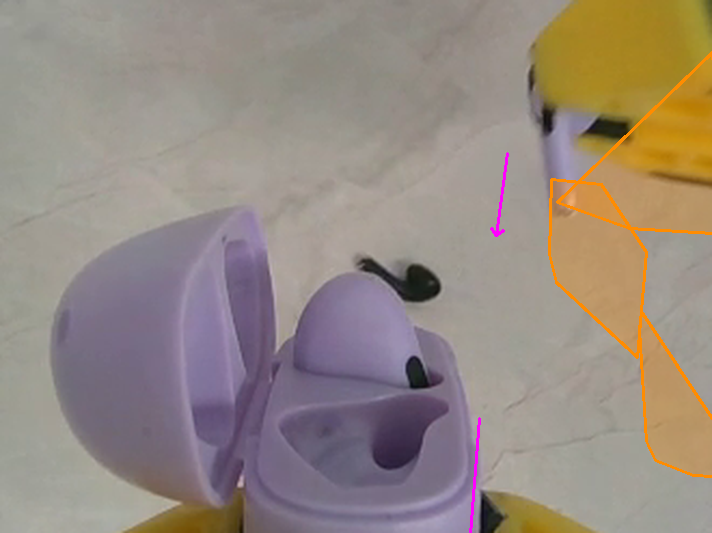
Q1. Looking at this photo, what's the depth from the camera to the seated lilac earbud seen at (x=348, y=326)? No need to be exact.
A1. 8 cm

